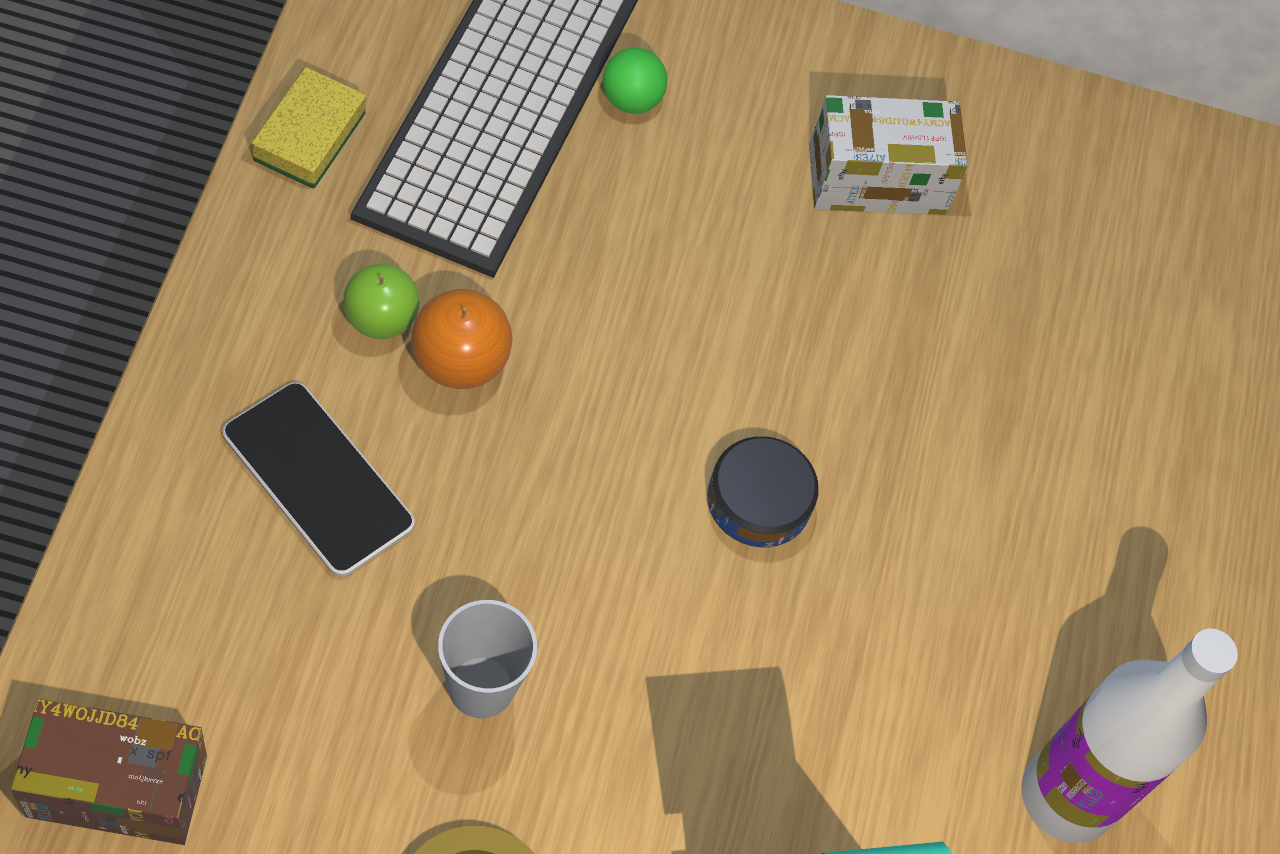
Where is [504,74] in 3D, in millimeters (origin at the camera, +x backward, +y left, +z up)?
(-1804, 118, 306)

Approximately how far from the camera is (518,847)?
58.47 inches

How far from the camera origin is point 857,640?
1.618 m

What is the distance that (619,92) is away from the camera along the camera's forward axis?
178.3 centimetres

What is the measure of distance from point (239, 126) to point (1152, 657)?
0.874 meters

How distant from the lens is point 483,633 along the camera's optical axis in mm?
1538

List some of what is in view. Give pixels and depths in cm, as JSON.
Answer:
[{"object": "bottle", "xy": [1124, 740], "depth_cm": 139.7}, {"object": "box", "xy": [110, 771], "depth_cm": 143.1}]

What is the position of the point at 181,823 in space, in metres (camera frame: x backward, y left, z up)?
(-1.444, 0.319, -0.276)

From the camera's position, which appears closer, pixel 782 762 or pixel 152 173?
pixel 782 762

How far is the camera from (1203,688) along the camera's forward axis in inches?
52.57

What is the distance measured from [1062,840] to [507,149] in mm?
726

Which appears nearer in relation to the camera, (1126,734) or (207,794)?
(1126,734)

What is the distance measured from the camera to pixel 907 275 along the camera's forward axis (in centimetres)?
178.0

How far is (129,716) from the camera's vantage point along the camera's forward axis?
1.450m

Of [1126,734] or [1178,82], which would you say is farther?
[1178,82]

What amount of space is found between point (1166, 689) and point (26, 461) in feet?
4.710

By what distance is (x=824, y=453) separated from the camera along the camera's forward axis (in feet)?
5.545

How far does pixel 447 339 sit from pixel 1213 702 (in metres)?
0.664
